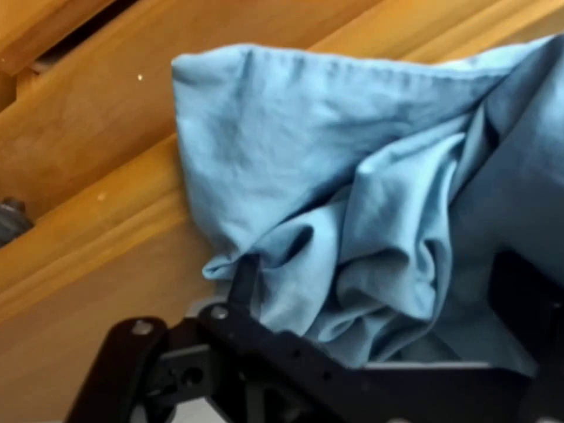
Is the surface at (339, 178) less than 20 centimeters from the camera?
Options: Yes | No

Yes

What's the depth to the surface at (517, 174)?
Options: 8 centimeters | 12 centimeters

12 centimeters

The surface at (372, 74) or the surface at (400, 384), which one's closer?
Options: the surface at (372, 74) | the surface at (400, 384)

the surface at (400, 384)

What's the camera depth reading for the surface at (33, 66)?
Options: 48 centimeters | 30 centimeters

30 centimeters

